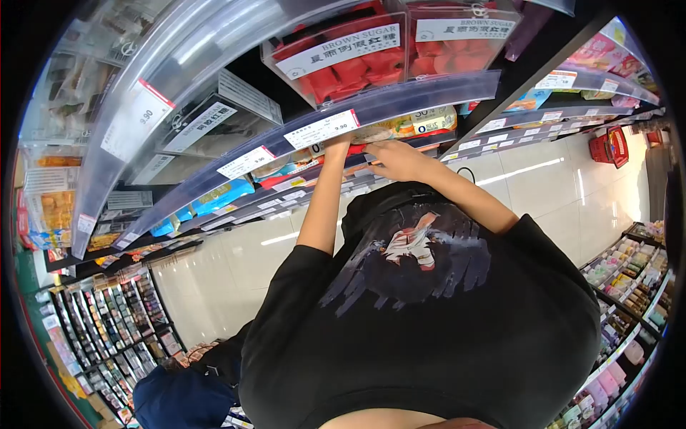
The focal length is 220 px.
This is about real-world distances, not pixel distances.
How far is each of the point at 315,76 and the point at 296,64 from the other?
0.031 m

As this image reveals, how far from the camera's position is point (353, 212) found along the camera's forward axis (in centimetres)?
52.6

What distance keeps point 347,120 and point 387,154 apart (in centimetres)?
17.6

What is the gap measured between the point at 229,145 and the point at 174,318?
311.6 cm

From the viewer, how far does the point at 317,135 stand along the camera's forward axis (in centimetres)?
27.8

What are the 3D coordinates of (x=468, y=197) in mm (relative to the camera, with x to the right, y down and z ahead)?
(222, -37, 352)

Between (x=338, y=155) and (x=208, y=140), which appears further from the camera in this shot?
(x=338, y=155)

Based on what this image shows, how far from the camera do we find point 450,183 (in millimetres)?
367

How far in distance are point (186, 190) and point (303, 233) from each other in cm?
24.7

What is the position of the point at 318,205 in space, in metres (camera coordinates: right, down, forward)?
(-0.051, -0.025, 0.417)

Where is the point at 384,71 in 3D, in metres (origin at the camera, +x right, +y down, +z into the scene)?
(0.040, -0.152, 0.188)

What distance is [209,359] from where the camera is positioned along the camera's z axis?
67.3 centimetres

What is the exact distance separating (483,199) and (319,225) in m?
0.312

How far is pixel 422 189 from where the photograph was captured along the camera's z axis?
1.430 feet

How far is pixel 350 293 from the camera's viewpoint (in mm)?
248

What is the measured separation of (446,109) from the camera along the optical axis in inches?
14.58

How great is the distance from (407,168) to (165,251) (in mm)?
1786

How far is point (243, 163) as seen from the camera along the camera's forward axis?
0.300 m

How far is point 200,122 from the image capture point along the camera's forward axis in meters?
0.165
